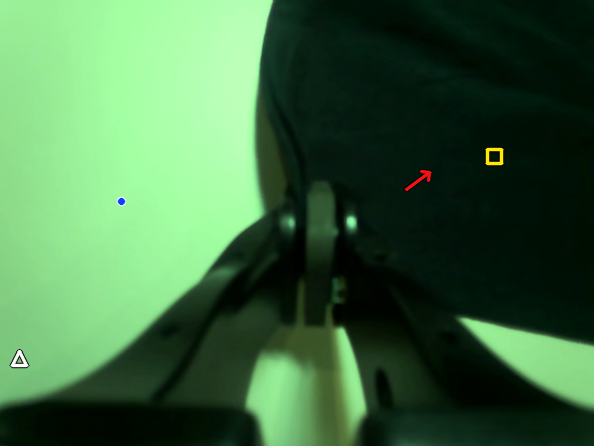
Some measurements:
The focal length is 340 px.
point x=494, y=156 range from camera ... 0.154 m.
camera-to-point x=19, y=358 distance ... 0.115 m.
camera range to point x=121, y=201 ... 0.122 m.
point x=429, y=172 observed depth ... 0.150 m.
